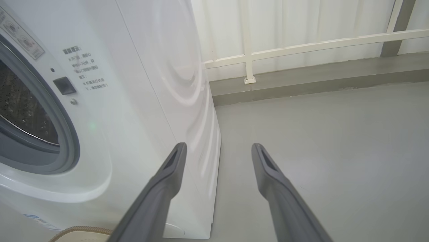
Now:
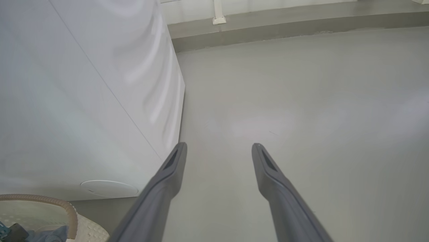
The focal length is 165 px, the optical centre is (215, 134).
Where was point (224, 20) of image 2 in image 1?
[254, 80]
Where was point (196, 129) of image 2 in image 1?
[232, 178]
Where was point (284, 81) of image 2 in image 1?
[312, 135]
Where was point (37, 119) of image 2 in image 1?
[138, 179]
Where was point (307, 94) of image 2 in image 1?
[336, 149]
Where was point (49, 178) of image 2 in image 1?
[120, 216]
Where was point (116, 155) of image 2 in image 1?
[180, 205]
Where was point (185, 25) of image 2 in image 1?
[221, 83]
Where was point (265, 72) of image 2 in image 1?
[294, 126]
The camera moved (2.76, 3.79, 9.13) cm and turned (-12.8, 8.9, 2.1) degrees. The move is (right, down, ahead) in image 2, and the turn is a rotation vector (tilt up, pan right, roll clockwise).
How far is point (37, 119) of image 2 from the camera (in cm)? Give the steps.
Same point in image 1: (138, 179)
Lens distortion: too large to triangulate
Estimated depth ≈ 17.6 cm
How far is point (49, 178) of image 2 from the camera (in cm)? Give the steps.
Same point in image 1: (120, 216)
Lens distortion: too large to triangulate
Estimated depth ≈ 29.7 cm
